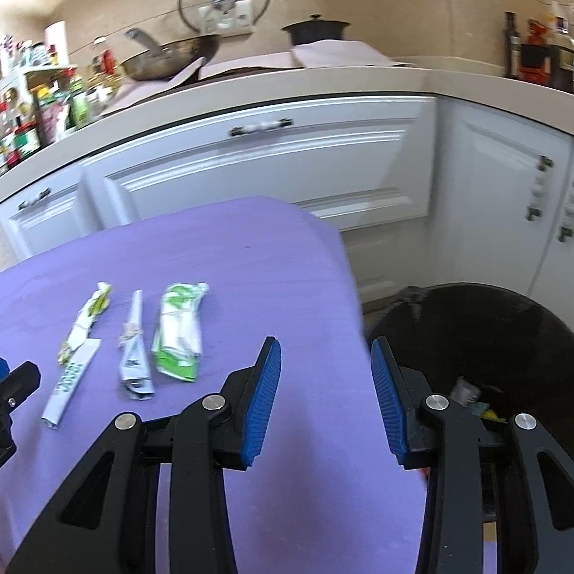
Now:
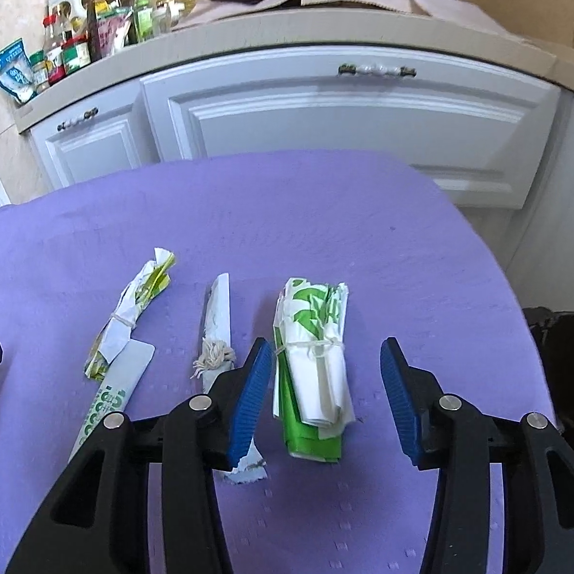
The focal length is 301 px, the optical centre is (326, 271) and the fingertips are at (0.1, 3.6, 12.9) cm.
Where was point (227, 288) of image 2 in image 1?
[140, 299]
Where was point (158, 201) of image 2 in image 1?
[101, 257]
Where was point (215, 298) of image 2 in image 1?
[132, 305]
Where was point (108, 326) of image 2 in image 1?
[72, 331]
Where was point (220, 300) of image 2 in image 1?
[136, 305]
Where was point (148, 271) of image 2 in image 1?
[95, 297]
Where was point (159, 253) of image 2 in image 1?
[101, 285]
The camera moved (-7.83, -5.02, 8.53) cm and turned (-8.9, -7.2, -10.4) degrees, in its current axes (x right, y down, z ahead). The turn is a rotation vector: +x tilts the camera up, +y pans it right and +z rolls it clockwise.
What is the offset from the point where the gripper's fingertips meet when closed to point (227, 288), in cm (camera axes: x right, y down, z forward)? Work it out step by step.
Match in image 1: (140, 299)
Lens distortion: noticeable, but triangulation still works here
Without the rotation = (140, 299) rotated by (8.9, 7.2, 10.4) degrees = (190, 223)
Shift in y = 223 - 288 = -65 px
Pixels from centre = 223 - 271 = -48 px
Depth = (focal length * move down - pixels from centre * move ahead) / shift = (301 * (-5.02) - (-48) * 8.53) / (-65) = (-1511.02 - (-409.44)) / (-65) = -1101.58 / (-65) = 16.9 cm
Right of the camera ~ -5.8 cm
Down from the camera ~ 1.0 cm
From the fingertips = (right, down, depth) - fingertips = (-5.8, 1.0, 16.9) - (0.1, 3.6, 12.9) = (-5.9, -2.6, 4.0) cm
Is that point where the fingertips would close? no
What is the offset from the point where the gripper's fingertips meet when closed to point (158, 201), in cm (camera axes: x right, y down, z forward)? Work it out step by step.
Match in image 1: (101, 257)
Lens distortion: too large to triangulate
Estimated depth ~ 24.9 cm
Right of the camera ~ -16.0 cm
Down from the camera ~ -6.7 cm
From the fingertips = (right, down, depth) - fingertips = (-16.0, -6.7, 24.9) - (0.1, 3.6, 12.9) = (-16.1, -10.3, 12.0) cm
Is that point where the fingertips would close? no
